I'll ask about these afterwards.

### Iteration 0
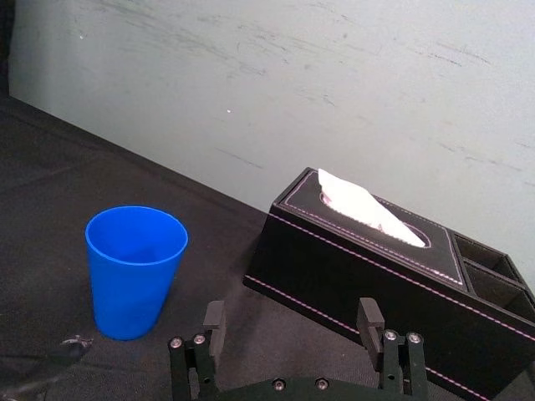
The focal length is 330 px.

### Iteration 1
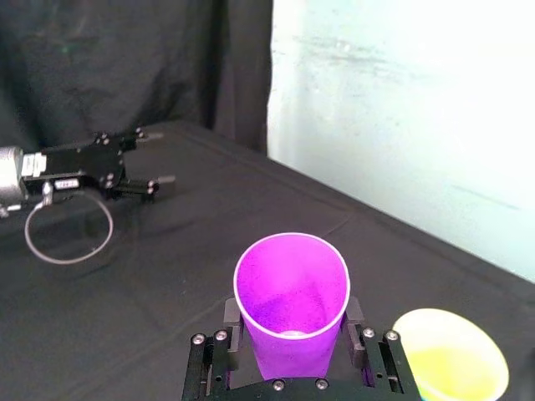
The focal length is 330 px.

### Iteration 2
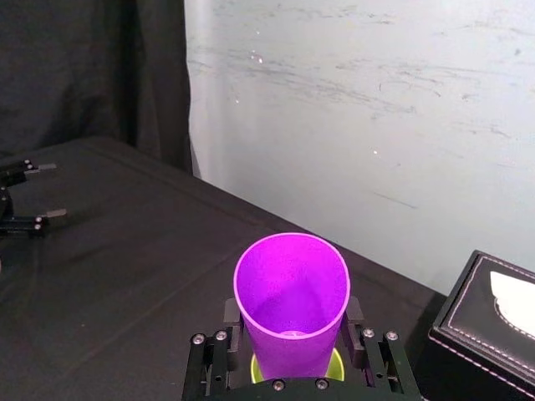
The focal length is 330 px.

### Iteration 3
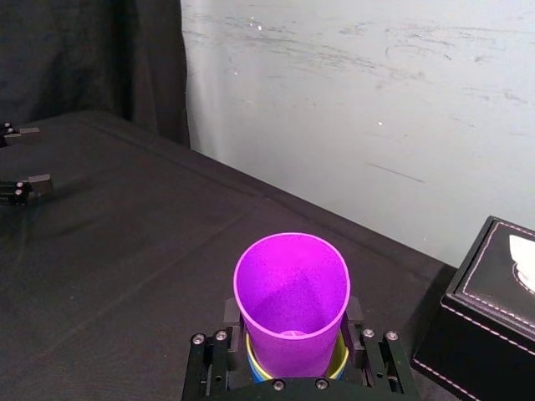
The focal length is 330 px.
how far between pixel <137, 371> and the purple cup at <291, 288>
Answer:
approx 7 inches
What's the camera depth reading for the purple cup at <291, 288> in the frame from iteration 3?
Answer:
Maybe 8 inches.
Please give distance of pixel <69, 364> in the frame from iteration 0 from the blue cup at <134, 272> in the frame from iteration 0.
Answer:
Somewhere around 3 inches.
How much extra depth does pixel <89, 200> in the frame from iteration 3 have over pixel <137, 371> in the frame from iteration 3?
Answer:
About 8 inches further away.
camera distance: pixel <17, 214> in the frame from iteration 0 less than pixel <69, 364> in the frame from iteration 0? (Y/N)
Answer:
N
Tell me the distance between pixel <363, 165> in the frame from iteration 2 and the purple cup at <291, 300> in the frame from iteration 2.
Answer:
Roughly 21 inches in a straight line.
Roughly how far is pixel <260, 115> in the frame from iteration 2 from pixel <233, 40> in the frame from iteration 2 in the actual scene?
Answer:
About 7 inches, straight-line.
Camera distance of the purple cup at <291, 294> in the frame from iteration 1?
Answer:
8 inches or so.
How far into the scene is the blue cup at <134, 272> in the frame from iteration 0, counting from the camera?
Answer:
Maybe 8 inches.
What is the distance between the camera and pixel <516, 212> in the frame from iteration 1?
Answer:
Approximately 23 inches.
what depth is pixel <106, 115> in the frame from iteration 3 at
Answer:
30 inches.
